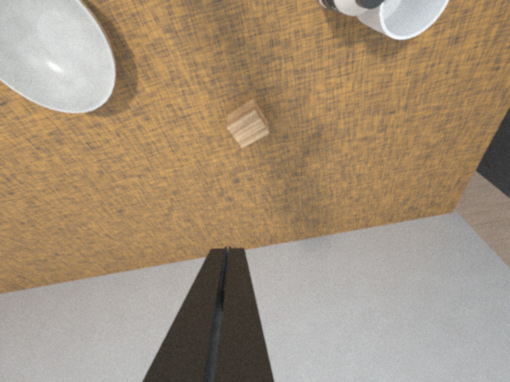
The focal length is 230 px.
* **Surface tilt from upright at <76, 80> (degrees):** 51
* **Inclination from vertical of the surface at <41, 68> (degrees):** 47
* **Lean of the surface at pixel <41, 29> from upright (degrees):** 90
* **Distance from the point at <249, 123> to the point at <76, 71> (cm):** 27.7
